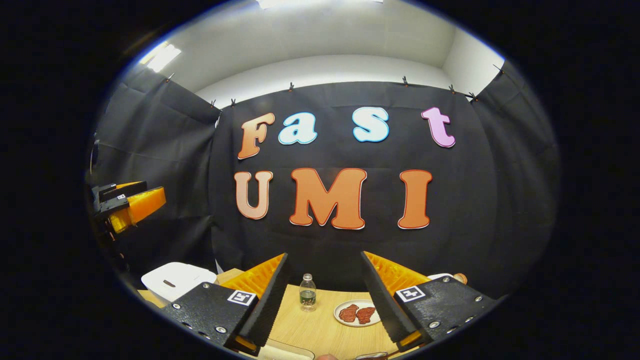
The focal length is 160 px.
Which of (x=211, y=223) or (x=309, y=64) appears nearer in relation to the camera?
(x=211, y=223)

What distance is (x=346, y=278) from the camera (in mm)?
648

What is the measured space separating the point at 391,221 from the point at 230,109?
1304 millimetres

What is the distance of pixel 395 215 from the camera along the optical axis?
64.5 centimetres

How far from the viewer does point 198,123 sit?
81.4cm

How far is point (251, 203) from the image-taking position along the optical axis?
0.837 meters

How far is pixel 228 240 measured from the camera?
2.813ft

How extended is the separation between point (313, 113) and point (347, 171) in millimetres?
428

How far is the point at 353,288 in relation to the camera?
62.8cm

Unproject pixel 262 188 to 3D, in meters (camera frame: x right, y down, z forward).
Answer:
(-0.321, 0.030, 0.829)

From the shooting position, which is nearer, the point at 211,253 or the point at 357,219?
the point at 357,219

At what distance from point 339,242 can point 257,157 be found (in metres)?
0.677

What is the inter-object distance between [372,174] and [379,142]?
0.180 meters

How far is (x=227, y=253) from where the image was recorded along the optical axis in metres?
0.849

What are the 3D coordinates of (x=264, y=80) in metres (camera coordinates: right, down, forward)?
(-0.479, -0.989, 1.026)

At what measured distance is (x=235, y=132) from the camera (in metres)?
0.925

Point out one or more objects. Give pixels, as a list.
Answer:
- water bottle (307, 292)
- rice cooker (175, 277)

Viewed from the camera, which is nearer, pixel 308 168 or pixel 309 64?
pixel 308 168
